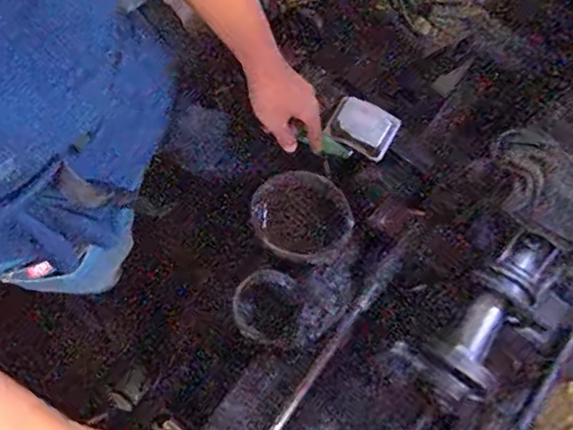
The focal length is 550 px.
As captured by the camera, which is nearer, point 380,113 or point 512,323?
point 512,323

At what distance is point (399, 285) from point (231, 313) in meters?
0.198

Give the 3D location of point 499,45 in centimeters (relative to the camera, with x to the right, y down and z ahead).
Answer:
(33.2, -27.1, 91.0)

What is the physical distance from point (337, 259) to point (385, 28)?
96.6 centimetres

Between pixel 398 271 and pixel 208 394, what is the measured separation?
0.852 feet

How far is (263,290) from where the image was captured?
0.679 m

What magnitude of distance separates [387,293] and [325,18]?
1005mm

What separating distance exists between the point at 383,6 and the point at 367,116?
825 mm

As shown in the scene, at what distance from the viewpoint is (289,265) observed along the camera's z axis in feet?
2.222

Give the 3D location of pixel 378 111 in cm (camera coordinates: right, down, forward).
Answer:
(12.4, -14.5, 77.9)

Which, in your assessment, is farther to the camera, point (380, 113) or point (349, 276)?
point (380, 113)

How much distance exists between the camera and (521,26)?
0.906m

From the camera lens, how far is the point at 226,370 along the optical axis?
65.8cm

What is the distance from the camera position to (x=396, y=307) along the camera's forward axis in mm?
641

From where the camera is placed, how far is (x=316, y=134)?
66.8 cm

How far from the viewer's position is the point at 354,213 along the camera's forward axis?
0.703 metres

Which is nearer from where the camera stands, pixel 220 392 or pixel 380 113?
pixel 220 392

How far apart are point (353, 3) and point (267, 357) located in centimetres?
109.0

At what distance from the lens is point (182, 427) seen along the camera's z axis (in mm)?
630

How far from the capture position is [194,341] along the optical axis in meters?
0.671

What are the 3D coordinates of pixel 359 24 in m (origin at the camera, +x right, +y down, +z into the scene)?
(0.187, -0.499, 1.454)
